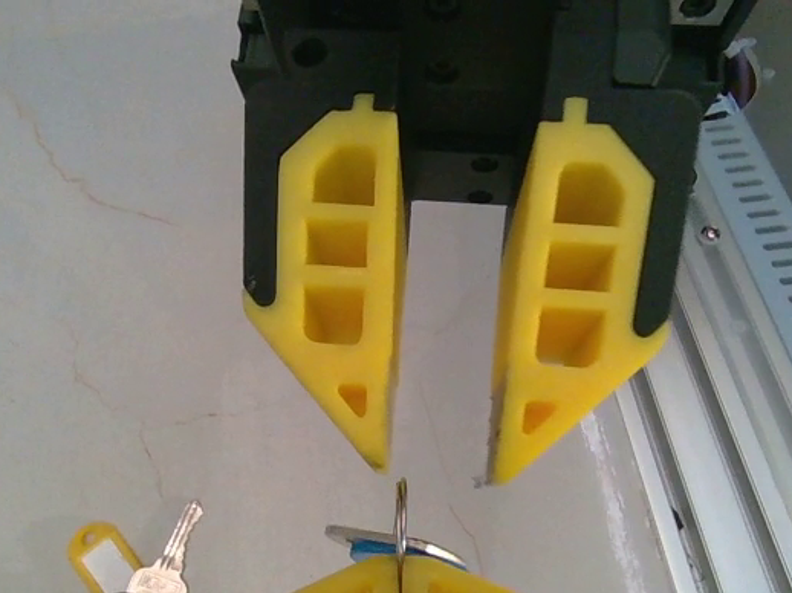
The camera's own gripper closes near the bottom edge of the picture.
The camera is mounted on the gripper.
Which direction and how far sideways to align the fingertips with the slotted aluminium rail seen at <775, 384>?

right by 18.0 cm

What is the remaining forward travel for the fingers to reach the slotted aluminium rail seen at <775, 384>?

approximately 18.5 cm

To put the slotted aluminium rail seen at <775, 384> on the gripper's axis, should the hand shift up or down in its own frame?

down

